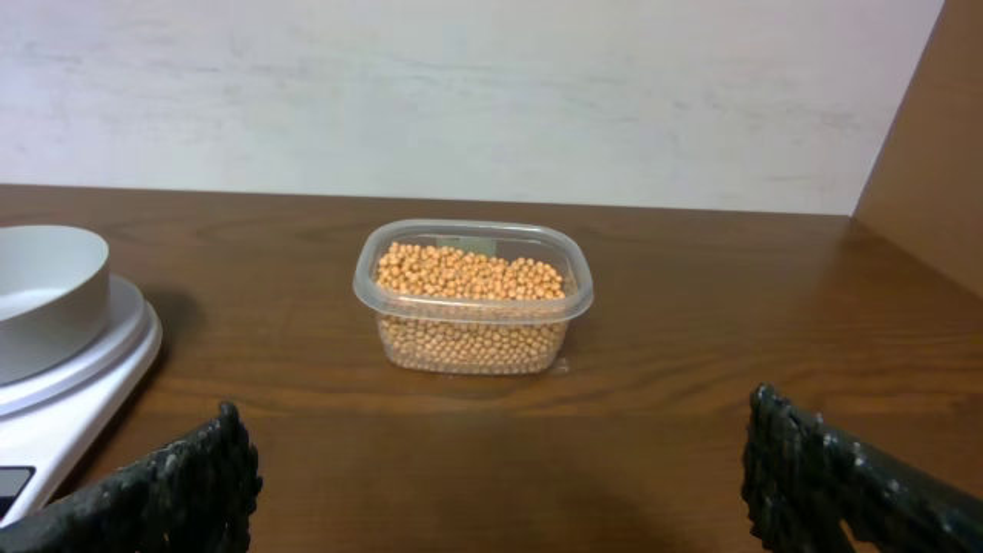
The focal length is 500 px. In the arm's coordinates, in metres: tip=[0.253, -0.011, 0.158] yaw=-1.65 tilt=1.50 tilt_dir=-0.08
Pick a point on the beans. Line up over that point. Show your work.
Beans: pixel (467, 275)
Spot straight below the gripper: below the image
Gap right in the image ≈ -0.010 m
Gap up in the image ≈ 0.249 m
Image right, in the arm's axes = (cos(yaw), sin(yaw)) = (cos(-1.65), sin(-1.65)) = (-0.079, -0.997)
Image up, in the arm's axes = (-sin(yaw), cos(yaw)) = (0.997, -0.079)
Move = gap right · image right + gap up · image up = -0.010 · (-0.079, -0.997) + 0.249 · (0.997, -0.079) = (0.249, -0.010) m
Goal = tip + move = (0.253, -0.011) + (0.249, -0.010) = (0.502, -0.021) m
Distance to move = √(0.249² + (-0.010)²) = 0.249 m
Already lined up (within 0.02 m)? 0.249 ≥ 0.02, so no
